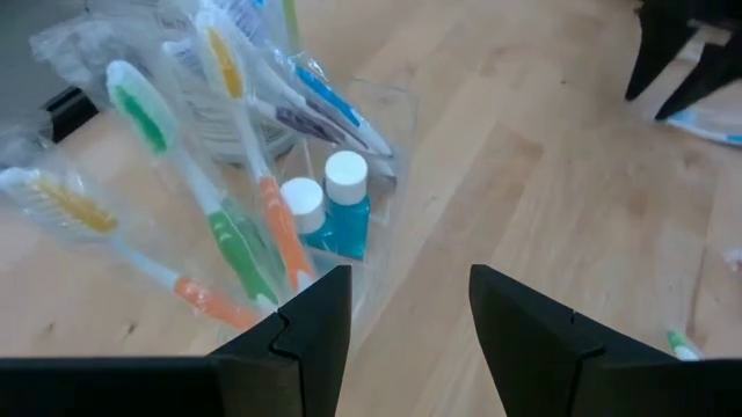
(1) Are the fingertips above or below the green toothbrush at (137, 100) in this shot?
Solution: below
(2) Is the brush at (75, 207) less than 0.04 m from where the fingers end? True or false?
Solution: false
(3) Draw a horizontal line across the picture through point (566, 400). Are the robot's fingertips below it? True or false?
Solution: false
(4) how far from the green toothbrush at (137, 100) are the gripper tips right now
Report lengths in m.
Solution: 0.10 m
